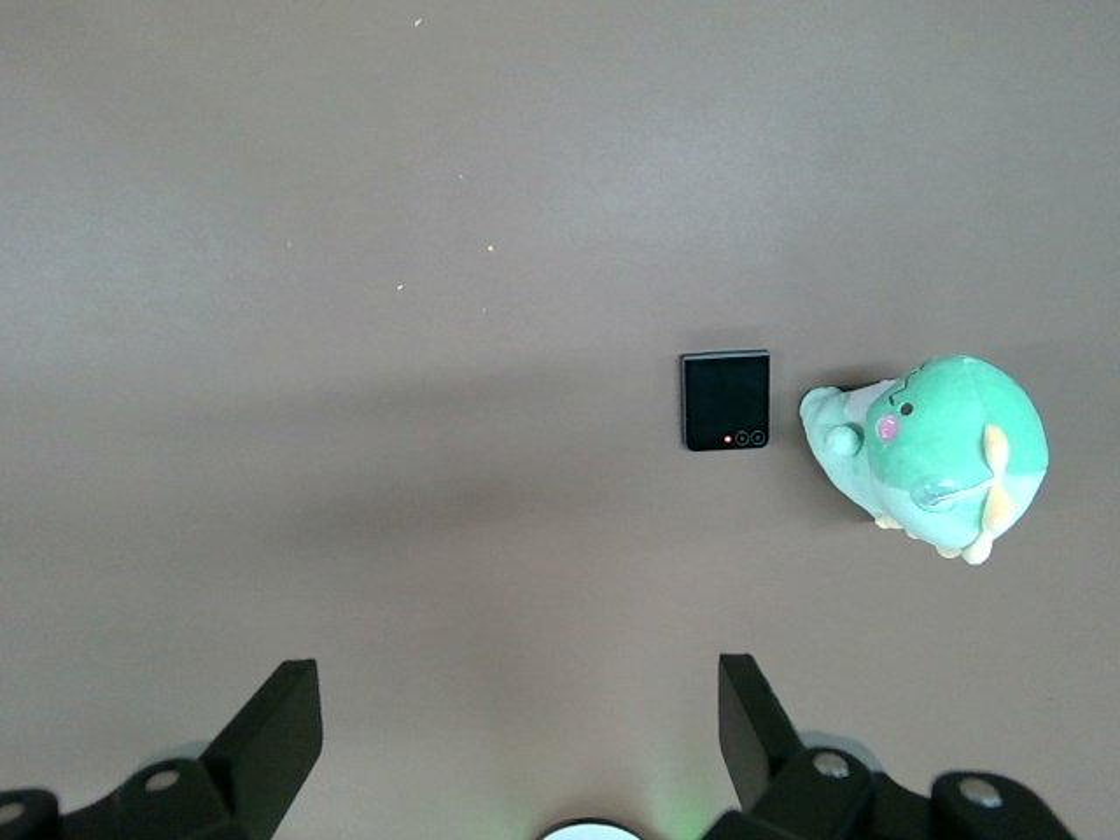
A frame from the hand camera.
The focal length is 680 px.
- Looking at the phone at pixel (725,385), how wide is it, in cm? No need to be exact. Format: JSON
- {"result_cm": 7}
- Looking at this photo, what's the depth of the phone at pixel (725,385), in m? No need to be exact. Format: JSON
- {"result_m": 0.57}
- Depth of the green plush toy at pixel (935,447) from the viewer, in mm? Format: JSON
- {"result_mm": 419}
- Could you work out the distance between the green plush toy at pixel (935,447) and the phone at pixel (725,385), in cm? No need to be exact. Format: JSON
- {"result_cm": 18}
